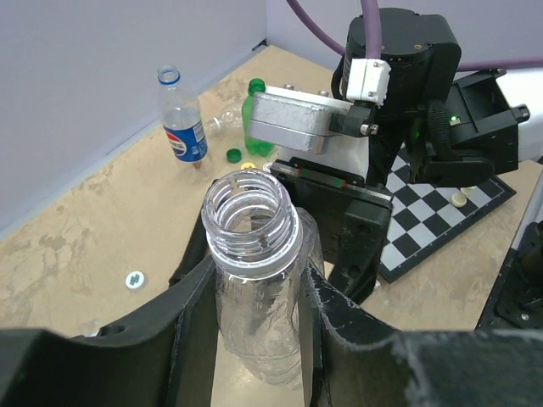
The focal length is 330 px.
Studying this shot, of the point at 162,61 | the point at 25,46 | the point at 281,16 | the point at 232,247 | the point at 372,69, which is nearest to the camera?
the point at 232,247

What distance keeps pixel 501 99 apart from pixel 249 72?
0.683m

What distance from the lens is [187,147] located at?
1.796ft

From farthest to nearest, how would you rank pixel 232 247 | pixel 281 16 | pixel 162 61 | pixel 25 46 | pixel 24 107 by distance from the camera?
1. pixel 281 16
2. pixel 162 61
3. pixel 24 107
4. pixel 25 46
5. pixel 232 247

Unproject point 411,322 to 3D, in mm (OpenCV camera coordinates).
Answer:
(200, 173, 489)

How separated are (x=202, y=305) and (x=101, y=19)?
2.058 feet

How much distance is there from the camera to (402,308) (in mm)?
501

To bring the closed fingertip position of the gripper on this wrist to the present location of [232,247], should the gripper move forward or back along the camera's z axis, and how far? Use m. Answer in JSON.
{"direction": "back", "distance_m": 0.043}

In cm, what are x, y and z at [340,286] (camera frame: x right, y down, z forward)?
(4.0, 5.0, 20.5)

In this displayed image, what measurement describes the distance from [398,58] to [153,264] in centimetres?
47.9

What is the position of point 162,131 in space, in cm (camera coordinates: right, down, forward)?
(-24.6, -16.0, 71.0)

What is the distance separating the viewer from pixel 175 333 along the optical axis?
0.072 m

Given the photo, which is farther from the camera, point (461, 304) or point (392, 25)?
point (461, 304)

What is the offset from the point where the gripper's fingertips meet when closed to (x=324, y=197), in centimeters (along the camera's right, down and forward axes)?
(3.7, -3.0, 5.5)

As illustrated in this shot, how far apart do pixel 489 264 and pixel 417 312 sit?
0.156m

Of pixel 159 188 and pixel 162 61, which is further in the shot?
pixel 162 61

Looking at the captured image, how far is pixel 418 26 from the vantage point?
0.203 meters

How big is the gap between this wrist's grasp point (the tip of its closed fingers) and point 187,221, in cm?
46.2

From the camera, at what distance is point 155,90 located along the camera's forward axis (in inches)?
28.00

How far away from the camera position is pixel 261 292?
0.123 metres

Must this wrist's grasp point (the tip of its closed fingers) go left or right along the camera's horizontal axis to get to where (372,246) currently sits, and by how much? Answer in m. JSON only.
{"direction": "right", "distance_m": 0.063}

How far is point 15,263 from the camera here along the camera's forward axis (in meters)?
0.543

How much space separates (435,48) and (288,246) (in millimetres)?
162

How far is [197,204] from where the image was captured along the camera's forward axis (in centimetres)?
60.5

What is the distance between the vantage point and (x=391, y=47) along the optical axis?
19.3 cm

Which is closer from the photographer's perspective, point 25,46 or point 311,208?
point 311,208

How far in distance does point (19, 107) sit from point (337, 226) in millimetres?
563
